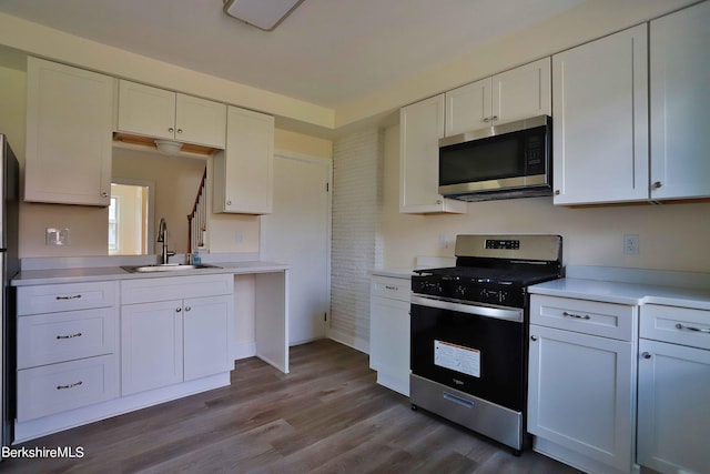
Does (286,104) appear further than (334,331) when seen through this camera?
No

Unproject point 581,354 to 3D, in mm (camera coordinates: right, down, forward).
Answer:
(1108, 574, 1724)

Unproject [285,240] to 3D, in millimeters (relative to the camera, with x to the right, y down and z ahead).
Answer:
(-722, 35, 3674)

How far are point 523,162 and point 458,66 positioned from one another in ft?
2.96

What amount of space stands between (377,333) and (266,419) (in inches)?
38.7

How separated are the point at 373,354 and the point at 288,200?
1.80 meters

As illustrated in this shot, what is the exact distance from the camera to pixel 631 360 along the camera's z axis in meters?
1.58

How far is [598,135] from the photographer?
1.90 meters

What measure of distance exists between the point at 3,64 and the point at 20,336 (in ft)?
5.79

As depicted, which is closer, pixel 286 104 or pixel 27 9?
pixel 27 9

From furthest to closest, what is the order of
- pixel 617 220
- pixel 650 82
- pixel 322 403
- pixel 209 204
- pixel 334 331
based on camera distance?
pixel 334 331, pixel 209 204, pixel 322 403, pixel 617 220, pixel 650 82

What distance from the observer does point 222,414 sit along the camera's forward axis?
7.50 feet

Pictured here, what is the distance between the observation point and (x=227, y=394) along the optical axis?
257 cm

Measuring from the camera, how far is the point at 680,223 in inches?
73.4

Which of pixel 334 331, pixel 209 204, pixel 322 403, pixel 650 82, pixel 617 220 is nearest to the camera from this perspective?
pixel 650 82

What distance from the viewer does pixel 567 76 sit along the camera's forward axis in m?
2.02

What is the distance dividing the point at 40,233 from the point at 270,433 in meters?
2.03

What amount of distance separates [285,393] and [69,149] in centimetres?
220

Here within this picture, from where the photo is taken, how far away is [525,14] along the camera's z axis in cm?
203

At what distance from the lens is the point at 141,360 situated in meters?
2.29

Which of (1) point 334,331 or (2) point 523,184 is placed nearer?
(2) point 523,184

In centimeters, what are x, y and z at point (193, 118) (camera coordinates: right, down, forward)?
(-126, -93, 277)

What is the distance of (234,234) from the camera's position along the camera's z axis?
3301mm
